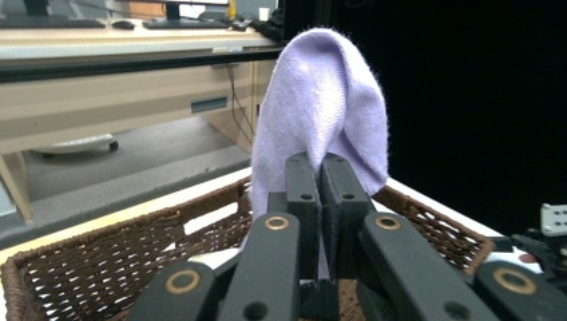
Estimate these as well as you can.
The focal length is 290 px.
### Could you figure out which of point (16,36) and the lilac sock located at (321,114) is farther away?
Point (16,36)

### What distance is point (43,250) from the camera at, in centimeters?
Around 25.9 centimeters

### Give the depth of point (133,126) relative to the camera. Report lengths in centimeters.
Around 144.2 centimeters

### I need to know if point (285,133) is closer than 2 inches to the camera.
No

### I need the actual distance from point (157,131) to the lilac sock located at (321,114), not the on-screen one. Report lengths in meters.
Around 2.249 meters

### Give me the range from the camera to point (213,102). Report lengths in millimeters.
Around 1646 millimeters

